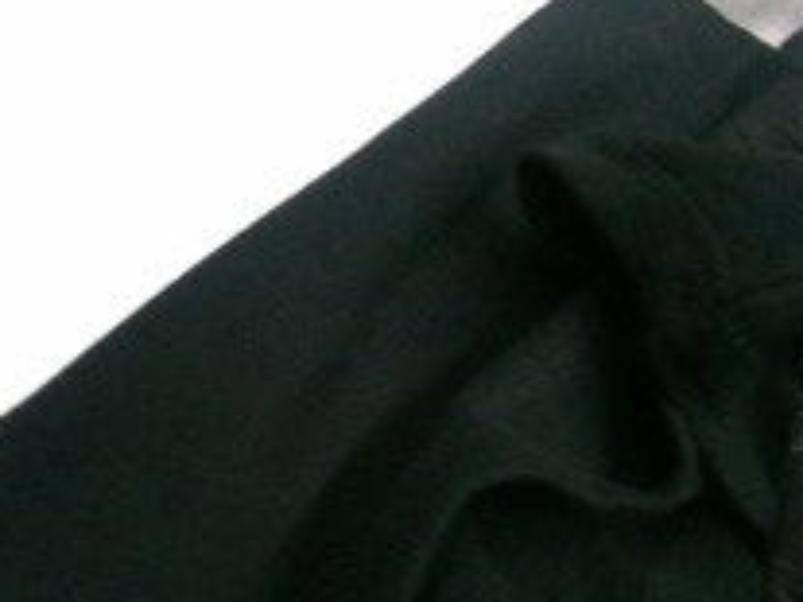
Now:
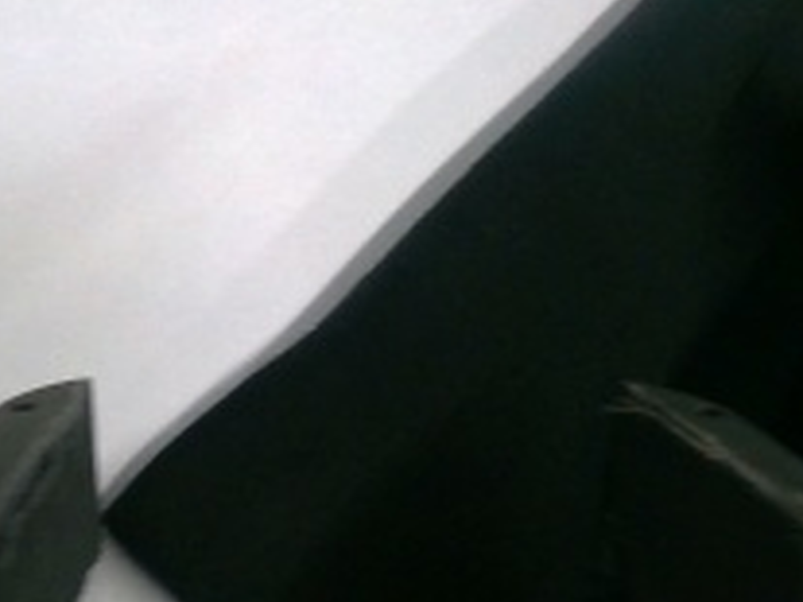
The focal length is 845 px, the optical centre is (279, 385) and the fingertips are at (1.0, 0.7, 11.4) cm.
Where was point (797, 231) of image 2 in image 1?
[501, 323]
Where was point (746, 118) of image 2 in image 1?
[467, 230]
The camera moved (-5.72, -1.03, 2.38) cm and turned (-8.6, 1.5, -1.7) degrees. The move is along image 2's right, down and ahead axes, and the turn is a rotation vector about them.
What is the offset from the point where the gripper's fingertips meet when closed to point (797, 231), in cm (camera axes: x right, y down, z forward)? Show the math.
Same point in image 1: (501, 323)
Lens distortion: small
Without the rotation = (501, 323) rotated by (8.6, -1.5, 1.7) degrees = (486, 200)
Shift in x = 486 - 797 = -311 px
Pixels from centre = 486 - 279 = 207 px
Depth = (focal length · move right - pixels from centre · move ahead) / shift = (845 · (-5.72) - 207 · 2.38) / (-311) = (-4833.4 - 492.66) / (-311) = -5326.06 / (-311) = 17.1 cm
Right of the camera = (x - centre x) · depth / focal length = (797 - 279) · 17.1 / 845 = 10.5 cm
Down from the camera = (y - centre y) · depth / focal length = (231 - 385) · 17.1 / 845 = -3.1 cm
Offset = (right, down, depth) - fingertips = (10.5, -3.1, 17.1) - (1.0, 0.7, 11.4) = (9.5, -3.8, 5.7) cm
Between the fingers? no
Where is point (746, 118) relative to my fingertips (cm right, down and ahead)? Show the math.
Same point in image 1: (467, 230)
Lens distortion: small
Without the rotation = (467, 230) rotated by (8.6, -1.5, 1.7) degrees = (457, 101)
Shift in x = 457 - 746 = -289 px
Pixels from centre = 457 - 279 = 178 px
Depth = (focal length · move right - pixels from centre · move ahead) / shift = (845 · (-5.72) - 178 · 2.38) / (-289) = (-4833.4 - 423.64) / (-289) = -5257.04 / (-289) = 18.2 cm
Right of the camera = (x - centre x) · depth / focal length = (746 - 279) · 18.2 / 845 = 10.1 cm
Down from the camera = (y - centre y) · depth / focal length = (118 - 385) · 18.2 / 845 = -5.8 cm
Offset = (right, down, depth) - fingertips = (10.1, -5.8, 18.2) - (1.0, 0.7, 11.4) = (9.1, -6.5, 6.8) cm
Between the fingers? no
